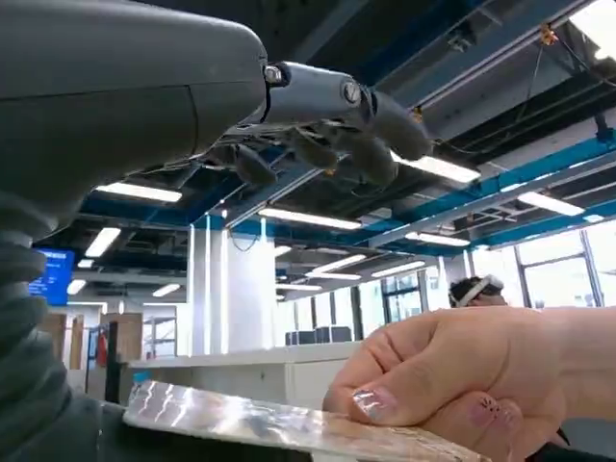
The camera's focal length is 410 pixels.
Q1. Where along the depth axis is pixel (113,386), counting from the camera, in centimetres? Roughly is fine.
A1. 108 centimetres

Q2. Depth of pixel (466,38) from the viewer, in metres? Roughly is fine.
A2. 2.30 metres

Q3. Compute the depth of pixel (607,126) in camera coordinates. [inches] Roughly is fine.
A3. 130 inches

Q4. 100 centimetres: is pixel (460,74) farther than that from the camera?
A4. yes

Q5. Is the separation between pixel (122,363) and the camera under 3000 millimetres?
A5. yes

